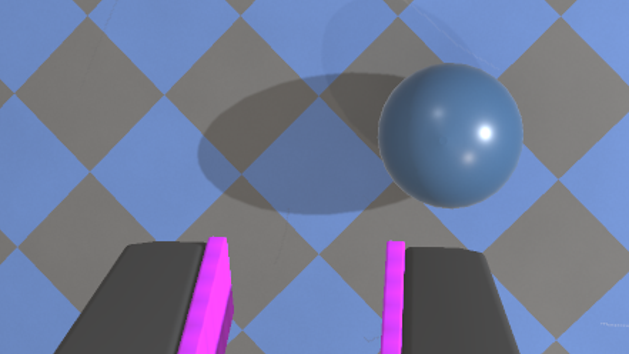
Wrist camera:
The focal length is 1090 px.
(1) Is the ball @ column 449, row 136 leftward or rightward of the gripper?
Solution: Right
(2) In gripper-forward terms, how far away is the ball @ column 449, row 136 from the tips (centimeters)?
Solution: Approximately 16.8 cm
